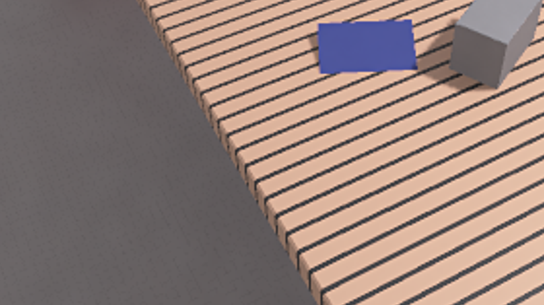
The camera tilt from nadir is 39 deg.
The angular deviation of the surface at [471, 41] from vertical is 1 deg.
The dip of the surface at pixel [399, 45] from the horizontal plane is 15 deg.
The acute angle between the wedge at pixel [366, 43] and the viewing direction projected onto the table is 86 deg.
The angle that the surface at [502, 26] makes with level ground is 1 deg.
